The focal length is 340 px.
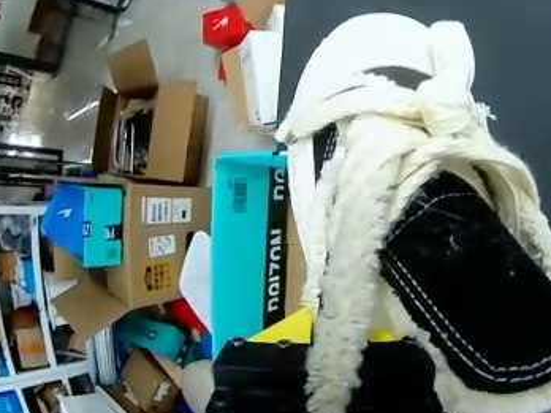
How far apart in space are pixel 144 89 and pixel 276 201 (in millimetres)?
1459

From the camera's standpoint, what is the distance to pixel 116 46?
2.519m

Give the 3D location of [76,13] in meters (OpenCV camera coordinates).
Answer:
(-2.267, -2.008, 2.726)

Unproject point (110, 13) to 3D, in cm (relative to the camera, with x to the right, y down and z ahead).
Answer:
(-168.9, -180.7, 257.3)

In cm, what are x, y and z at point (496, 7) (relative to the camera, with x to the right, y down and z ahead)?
(26.6, -24.9, 29.3)

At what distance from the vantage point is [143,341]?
1378mm

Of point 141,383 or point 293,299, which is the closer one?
point 293,299

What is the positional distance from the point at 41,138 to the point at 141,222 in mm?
2836

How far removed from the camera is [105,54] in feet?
8.369

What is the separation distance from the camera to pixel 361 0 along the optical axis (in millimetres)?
407

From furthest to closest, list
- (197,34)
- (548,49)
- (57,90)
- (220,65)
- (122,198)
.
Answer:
(57,90) > (197,34) > (220,65) > (122,198) > (548,49)

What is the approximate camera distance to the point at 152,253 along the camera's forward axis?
1.269 meters

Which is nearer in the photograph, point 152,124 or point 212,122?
point 152,124

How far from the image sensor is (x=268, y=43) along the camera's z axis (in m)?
0.881

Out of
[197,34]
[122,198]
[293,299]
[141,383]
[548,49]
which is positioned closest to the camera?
[548,49]

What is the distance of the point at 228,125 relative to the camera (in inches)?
62.65

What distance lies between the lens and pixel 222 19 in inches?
53.36

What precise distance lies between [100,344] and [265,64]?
204.2cm

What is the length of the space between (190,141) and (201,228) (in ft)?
1.293

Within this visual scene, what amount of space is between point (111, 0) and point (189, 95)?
2.227 m

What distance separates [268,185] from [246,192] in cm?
3.9

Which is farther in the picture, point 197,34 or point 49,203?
point 197,34

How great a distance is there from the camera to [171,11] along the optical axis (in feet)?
6.635
